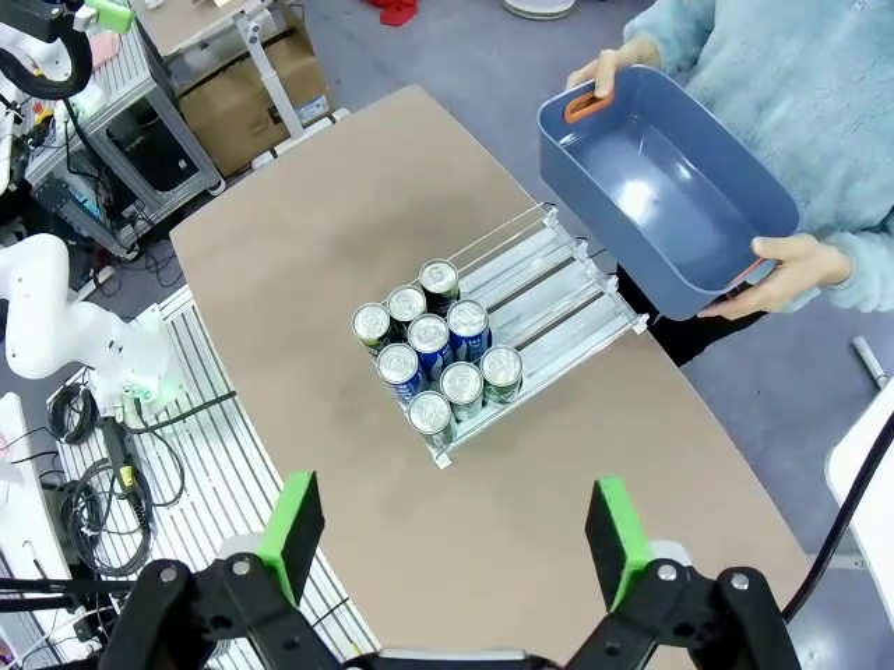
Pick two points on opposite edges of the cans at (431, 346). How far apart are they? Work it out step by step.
True span: about 4.3 cm
Endpoints: (417, 353), (449, 338)
Apparent span = sqrt((449 - 417)^2 + (353 - 338)^2) = 35 px
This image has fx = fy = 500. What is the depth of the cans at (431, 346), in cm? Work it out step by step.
Depth = focal length * true span / apparent span = 500 * 4.3 / 35 = 61.4 cm
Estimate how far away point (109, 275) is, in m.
1.874
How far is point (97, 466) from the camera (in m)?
0.866
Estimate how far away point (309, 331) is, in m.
0.794
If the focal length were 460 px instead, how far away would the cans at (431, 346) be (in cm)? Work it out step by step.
Depth = focal length * true span / apparent span = 460 * 4.3 / 35 = 56.5 cm
